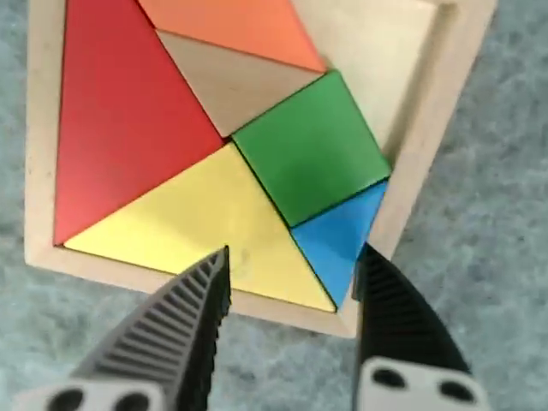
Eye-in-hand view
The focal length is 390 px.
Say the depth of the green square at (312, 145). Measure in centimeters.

10.7

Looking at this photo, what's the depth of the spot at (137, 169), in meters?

0.111

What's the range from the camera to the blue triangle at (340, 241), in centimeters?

11.7

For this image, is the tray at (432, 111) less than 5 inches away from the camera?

Yes.

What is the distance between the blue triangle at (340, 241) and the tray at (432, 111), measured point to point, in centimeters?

4.4

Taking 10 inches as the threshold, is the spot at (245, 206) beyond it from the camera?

No.

